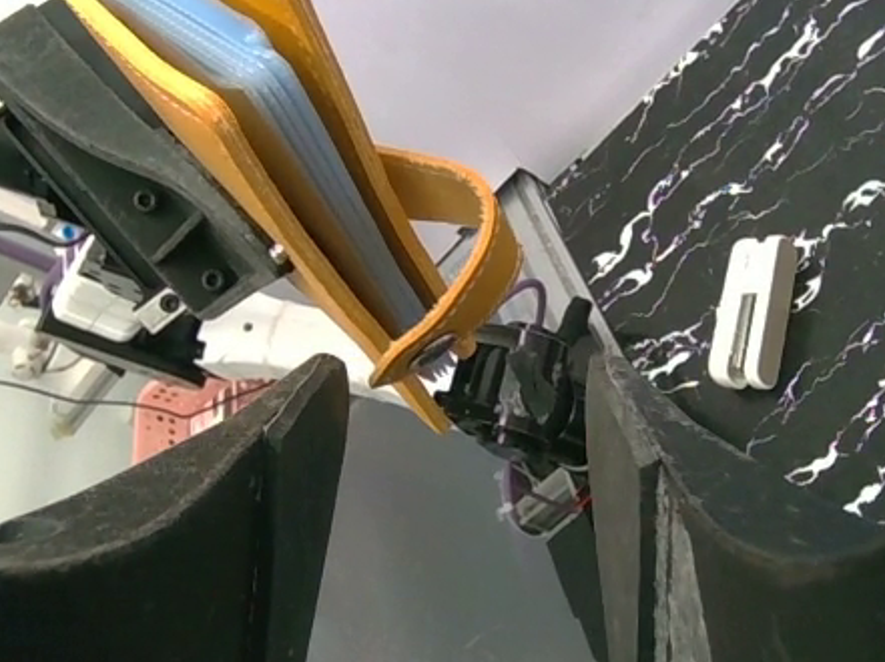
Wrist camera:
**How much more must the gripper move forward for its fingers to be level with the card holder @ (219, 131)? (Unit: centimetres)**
1.4 cm

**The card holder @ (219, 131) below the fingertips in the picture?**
no

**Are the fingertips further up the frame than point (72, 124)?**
no

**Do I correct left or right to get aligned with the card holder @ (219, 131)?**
left

